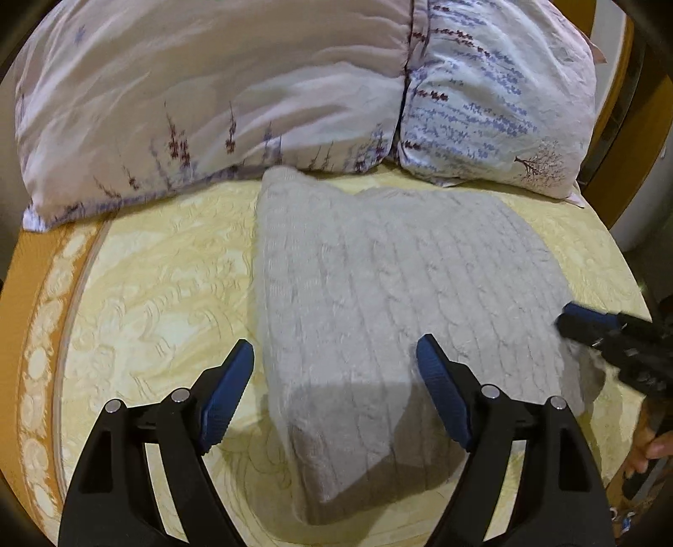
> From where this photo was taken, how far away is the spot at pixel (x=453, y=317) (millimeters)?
127 millimeters.
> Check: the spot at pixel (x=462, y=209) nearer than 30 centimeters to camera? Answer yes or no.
Yes.
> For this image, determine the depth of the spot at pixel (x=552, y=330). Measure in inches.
5.2 inches.
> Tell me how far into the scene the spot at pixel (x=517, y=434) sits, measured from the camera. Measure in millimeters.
54 millimeters.
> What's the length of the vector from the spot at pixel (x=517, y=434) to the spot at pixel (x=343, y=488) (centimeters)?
6.9 centimeters.
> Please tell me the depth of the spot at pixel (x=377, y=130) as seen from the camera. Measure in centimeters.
23.4 centimeters.
